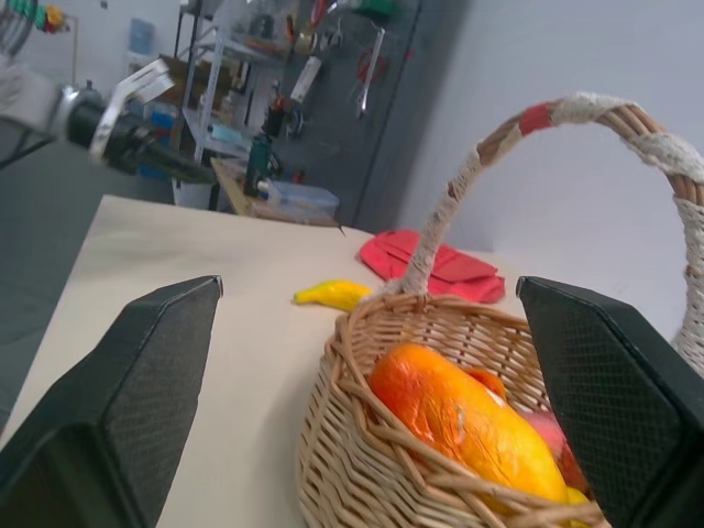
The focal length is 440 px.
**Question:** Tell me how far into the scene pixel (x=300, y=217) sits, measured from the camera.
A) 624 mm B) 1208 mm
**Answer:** B

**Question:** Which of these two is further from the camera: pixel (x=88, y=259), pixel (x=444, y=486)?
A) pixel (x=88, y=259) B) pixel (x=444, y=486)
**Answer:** A

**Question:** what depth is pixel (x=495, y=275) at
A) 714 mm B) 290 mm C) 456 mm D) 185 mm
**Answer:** A

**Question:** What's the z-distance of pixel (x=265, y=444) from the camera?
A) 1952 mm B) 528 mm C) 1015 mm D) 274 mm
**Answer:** D

